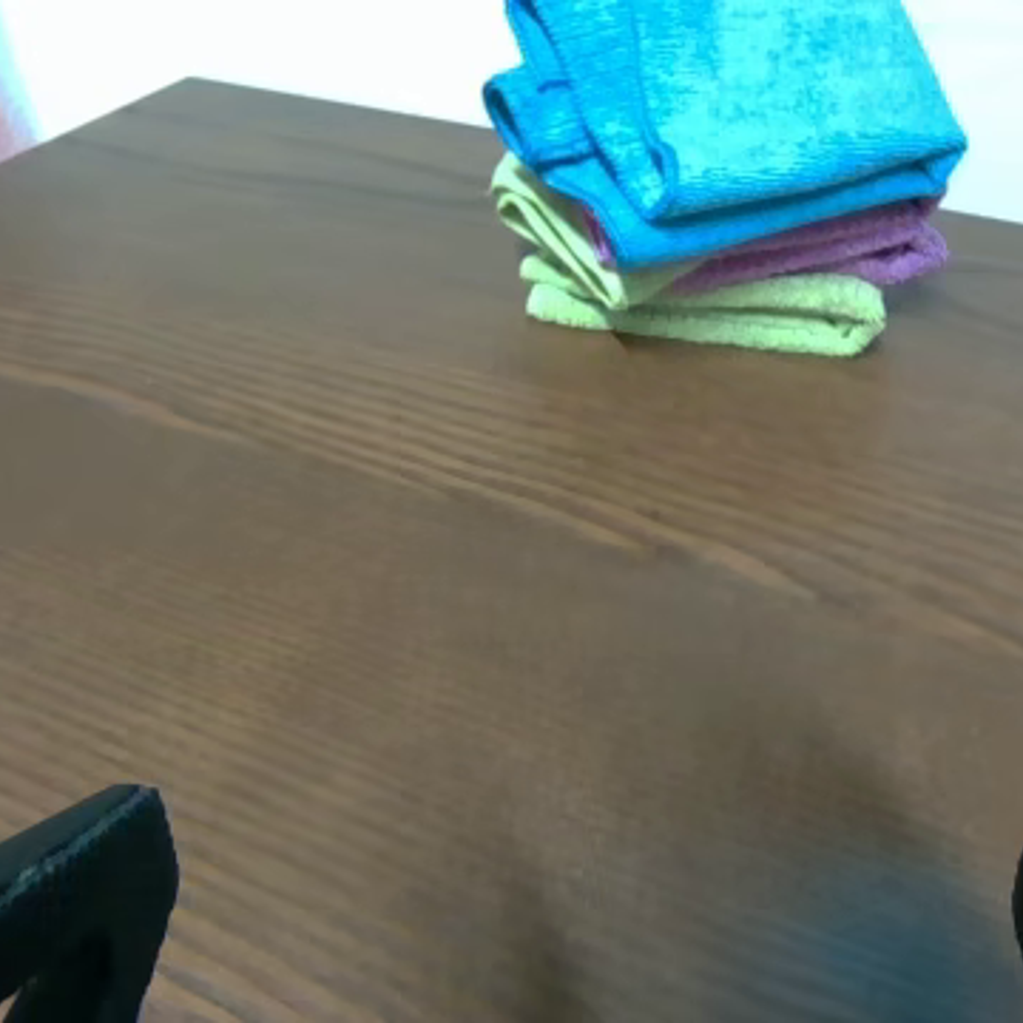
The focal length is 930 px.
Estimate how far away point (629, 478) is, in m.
0.35
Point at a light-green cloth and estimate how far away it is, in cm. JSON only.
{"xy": [814, 314], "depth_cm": 41.9}
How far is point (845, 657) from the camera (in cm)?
29.4
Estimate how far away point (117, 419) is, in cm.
37.1
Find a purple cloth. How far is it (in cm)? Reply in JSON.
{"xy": [882, 245], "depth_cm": 40.6}
